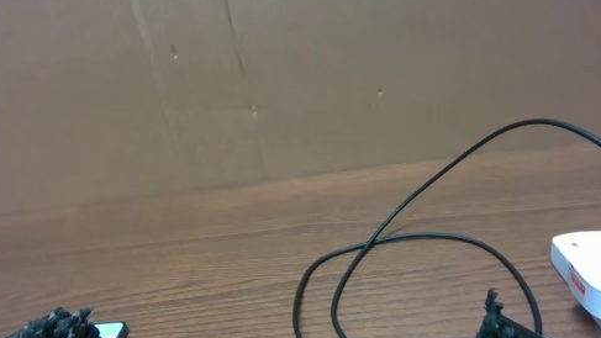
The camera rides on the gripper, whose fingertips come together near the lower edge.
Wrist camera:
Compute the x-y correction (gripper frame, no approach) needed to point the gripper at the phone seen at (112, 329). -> Left by 17.0 cm, down by 22.0 cm
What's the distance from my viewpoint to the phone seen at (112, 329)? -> 39.1 cm
